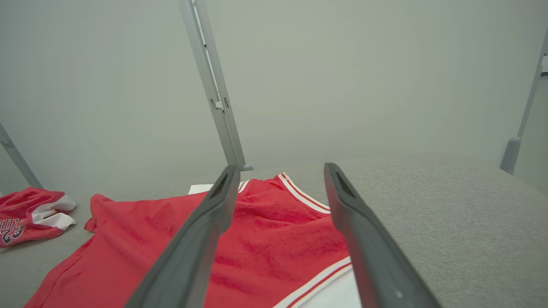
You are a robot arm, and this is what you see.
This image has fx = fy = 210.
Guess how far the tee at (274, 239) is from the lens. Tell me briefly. Approximately 25.6 cm.
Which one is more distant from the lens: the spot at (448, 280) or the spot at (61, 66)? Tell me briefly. The spot at (61, 66) is more distant.
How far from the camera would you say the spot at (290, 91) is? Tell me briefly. Approximately 68.9 cm.
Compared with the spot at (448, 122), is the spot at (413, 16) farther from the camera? no
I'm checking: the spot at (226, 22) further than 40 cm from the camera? yes
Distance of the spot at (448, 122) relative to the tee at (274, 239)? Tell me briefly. Roughly 72.9 cm in a straight line.
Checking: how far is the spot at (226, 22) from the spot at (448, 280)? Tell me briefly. They're about 74.2 cm apart.
